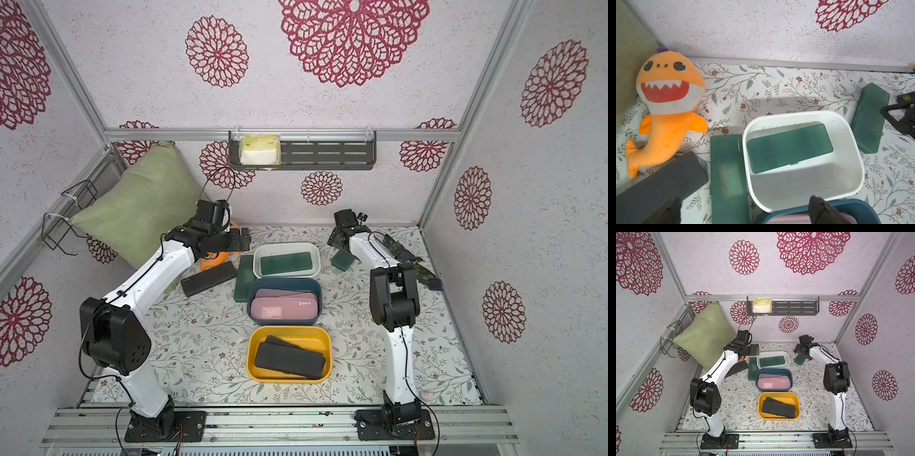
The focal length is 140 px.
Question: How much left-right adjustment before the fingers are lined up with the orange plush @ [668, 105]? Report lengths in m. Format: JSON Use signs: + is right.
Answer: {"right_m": -0.134}

